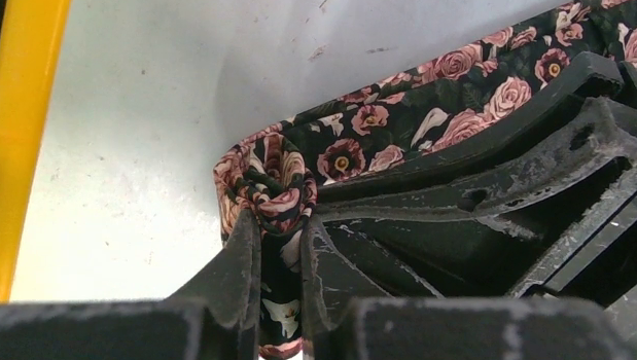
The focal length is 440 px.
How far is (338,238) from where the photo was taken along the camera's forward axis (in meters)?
0.17

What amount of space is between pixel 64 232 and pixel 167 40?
86 millimetres

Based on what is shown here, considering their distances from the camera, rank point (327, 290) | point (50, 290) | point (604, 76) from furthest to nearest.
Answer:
1. point (50, 290)
2. point (604, 76)
3. point (327, 290)

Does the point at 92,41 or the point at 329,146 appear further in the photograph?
the point at 329,146

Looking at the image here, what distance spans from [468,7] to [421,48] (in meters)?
0.03

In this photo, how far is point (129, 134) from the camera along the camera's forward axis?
0.553ft

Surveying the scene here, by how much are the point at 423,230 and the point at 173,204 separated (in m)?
0.10

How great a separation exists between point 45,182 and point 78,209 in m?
0.02

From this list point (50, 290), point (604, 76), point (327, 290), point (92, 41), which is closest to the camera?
point (327, 290)

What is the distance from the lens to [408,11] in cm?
20.6

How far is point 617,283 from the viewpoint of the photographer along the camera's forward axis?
116 millimetres

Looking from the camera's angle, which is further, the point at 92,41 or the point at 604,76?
the point at 92,41

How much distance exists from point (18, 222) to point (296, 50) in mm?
124

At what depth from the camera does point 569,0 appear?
248mm

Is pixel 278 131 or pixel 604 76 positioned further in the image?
pixel 278 131

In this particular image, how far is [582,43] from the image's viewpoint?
24.4cm

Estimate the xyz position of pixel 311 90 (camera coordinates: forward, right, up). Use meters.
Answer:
(0.197, -0.004, 0.040)

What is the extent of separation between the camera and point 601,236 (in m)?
0.11

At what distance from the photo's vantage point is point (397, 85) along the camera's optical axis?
0.691ft

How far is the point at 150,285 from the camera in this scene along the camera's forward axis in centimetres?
19.4

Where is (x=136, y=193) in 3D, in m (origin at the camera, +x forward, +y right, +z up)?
(0.177, -0.075, -0.006)

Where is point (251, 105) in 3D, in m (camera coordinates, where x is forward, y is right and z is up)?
(0.187, -0.029, 0.032)

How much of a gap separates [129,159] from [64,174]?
0.95 inches
